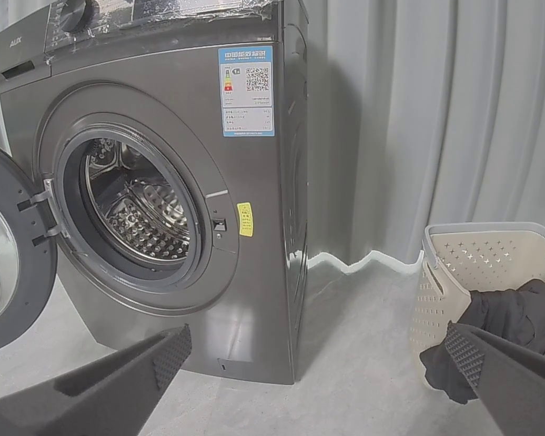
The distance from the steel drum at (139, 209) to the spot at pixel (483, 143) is 109.6 centimeters.
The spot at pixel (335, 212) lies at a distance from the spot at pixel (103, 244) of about 72.6 centimeters.
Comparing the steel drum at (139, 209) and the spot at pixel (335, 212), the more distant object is the spot at pixel (335, 212).
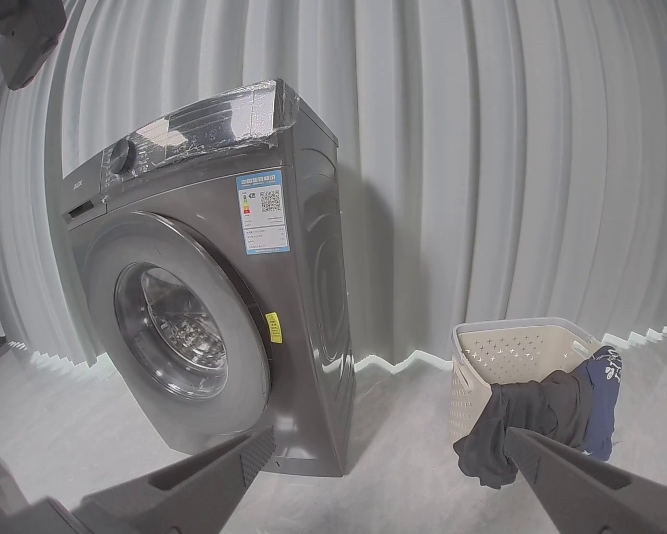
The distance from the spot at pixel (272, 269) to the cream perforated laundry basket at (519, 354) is 68.8 centimeters.
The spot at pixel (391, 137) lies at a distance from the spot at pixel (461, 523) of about 108.6 centimeters.
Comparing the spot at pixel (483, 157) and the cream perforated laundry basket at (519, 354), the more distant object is the spot at pixel (483, 157).
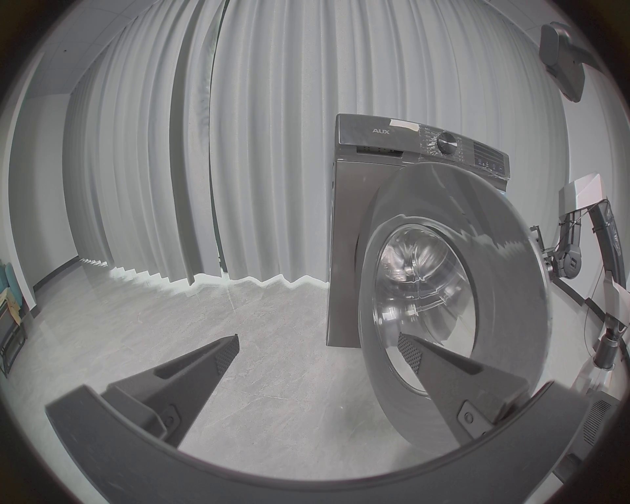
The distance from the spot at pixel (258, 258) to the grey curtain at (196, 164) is 69.8 centimeters.
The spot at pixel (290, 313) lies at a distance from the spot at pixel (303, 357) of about 27.6 centimeters.
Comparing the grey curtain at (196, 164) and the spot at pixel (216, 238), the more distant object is the spot at pixel (216, 238).
